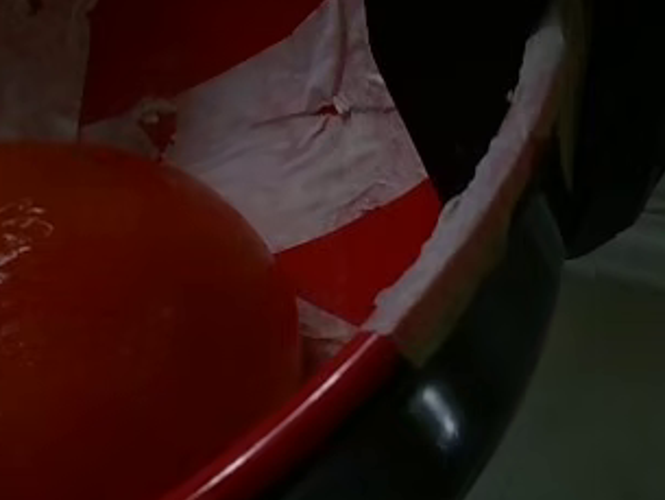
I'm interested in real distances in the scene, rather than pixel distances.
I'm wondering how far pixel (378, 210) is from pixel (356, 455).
About 6.6 cm.
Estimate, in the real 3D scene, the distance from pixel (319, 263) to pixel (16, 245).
About 4.2 cm.
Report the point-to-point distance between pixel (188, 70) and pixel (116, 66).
About 1.3 cm.
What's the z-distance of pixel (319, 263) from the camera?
About 12.7 cm.
